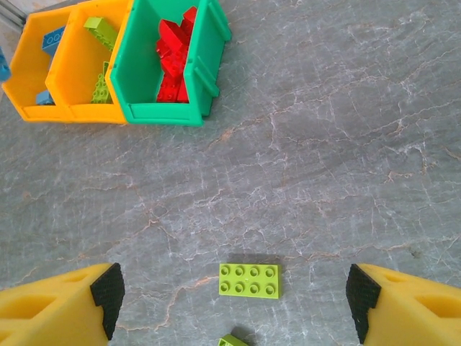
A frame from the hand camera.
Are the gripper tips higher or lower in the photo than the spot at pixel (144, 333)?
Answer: Higher
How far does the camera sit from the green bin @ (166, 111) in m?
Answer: 0.358 m
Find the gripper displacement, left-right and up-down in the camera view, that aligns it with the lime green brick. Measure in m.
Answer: 0.016 m to the right, then 0.154 m down
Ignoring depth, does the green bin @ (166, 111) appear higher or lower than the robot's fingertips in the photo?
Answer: Higher
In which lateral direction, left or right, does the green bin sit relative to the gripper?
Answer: Left
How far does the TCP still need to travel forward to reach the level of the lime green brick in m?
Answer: 0.140 m
